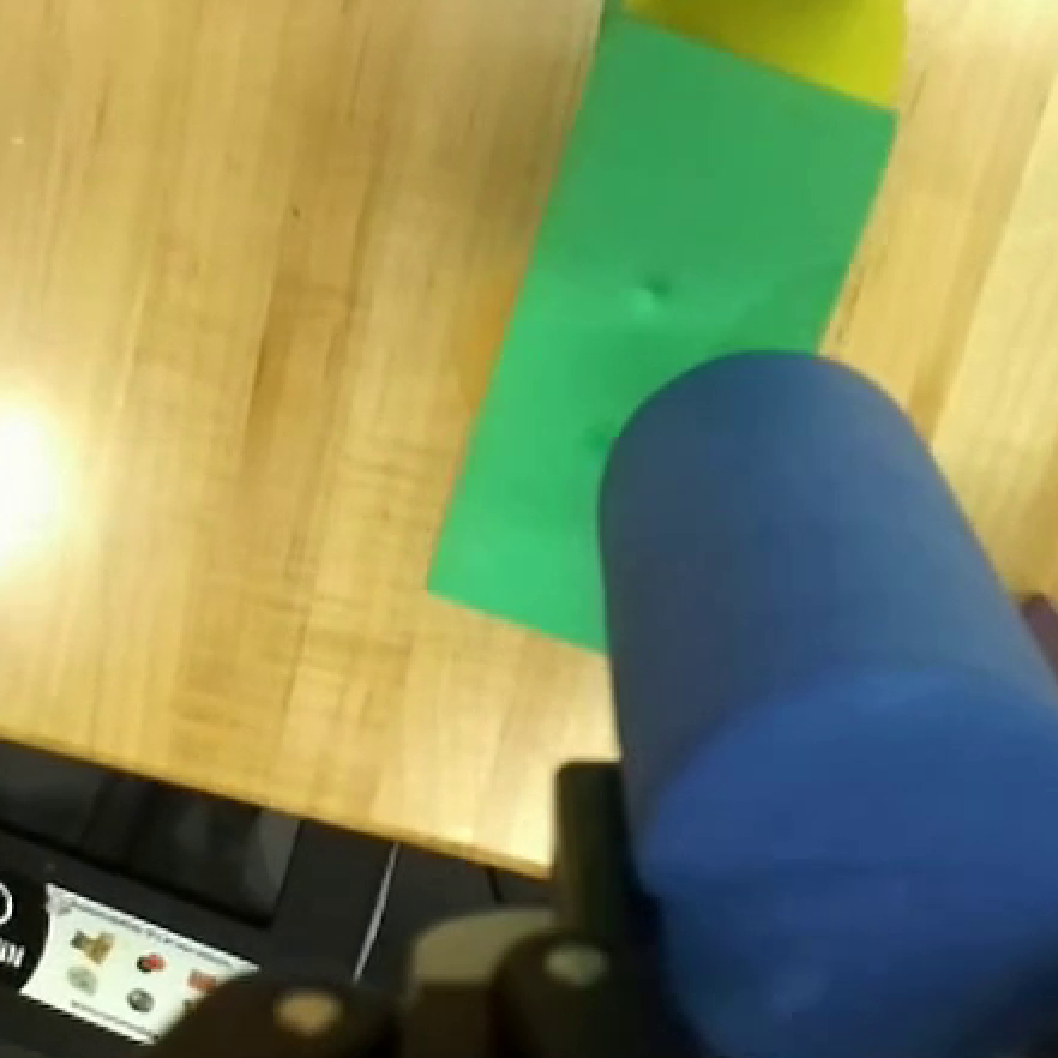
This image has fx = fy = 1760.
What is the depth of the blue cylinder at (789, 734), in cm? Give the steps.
Actual size ≈ 3.5 cm
Opposite edges: (624, 782), (1041, 661)
Apparent size = √((1041 - 624)² + (782 - 661)²) = 434 px
Distance from the camera = focal length × actual size / apparent size = 1760 × 3.5 / 434 = 14.2 cm
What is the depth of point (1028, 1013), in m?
0.141
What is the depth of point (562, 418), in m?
0.221
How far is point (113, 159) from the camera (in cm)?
40.5
